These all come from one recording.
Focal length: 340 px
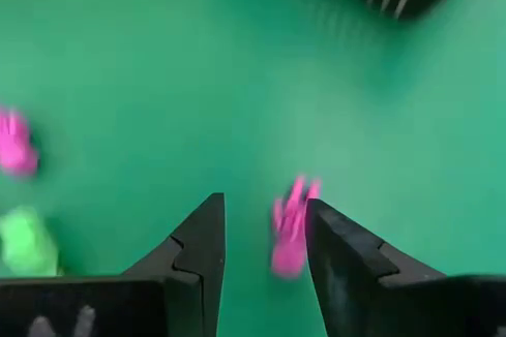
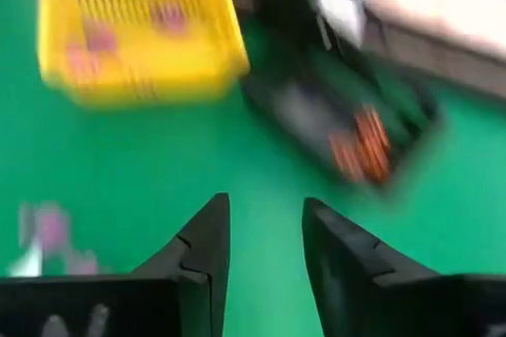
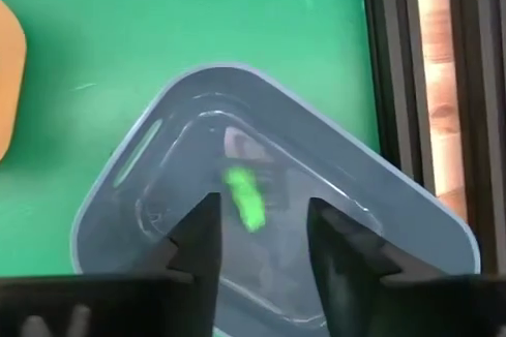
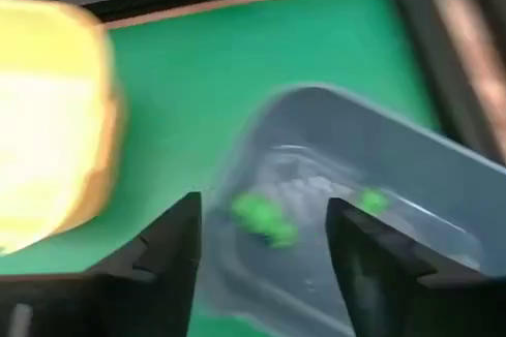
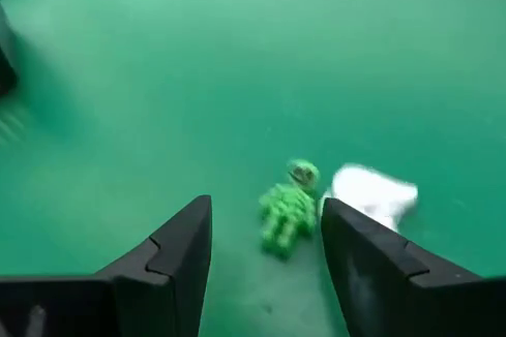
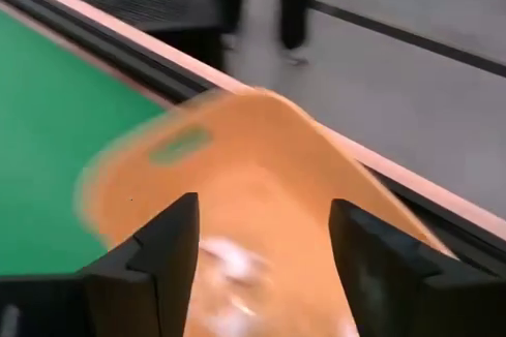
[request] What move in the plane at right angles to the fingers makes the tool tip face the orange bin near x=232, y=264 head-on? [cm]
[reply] Left: 1.2 centimetres, then down: 5.8 centimetres
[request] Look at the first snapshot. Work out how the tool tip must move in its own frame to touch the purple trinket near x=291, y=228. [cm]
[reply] Right: 1.2 centimetres, then down: 2.0 centimetres, then forward: 2.2 centimetres
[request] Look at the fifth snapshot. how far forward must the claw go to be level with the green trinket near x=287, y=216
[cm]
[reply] 1.7 centimetres
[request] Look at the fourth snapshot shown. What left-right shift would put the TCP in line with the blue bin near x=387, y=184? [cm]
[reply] Right: 7.8 centimetres
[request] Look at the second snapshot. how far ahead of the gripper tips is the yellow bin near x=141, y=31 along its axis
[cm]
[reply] 24.3 centimetres
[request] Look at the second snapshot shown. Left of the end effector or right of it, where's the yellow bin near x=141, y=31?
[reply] Left
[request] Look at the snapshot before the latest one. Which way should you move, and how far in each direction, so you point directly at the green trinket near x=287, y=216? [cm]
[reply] Right: 0.9 centimetres, then down: 1.2 centimetres
